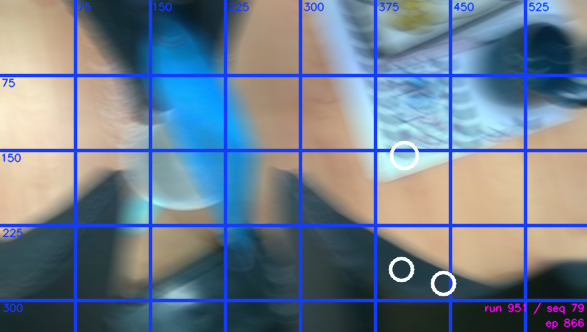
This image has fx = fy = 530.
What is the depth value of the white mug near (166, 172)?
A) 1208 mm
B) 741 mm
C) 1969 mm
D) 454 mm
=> D
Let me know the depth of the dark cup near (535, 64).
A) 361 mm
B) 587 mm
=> B
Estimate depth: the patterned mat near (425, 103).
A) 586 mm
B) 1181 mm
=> A
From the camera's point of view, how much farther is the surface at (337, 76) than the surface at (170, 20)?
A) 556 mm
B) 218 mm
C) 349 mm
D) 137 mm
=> C
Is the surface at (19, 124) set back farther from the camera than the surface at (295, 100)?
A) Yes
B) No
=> B
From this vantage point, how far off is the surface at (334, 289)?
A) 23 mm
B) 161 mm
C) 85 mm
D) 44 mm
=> C
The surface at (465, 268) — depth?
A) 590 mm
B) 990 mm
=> A
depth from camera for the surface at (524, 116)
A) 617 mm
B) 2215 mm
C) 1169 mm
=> A
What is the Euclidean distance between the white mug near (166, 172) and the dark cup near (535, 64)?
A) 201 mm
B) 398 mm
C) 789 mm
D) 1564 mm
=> B
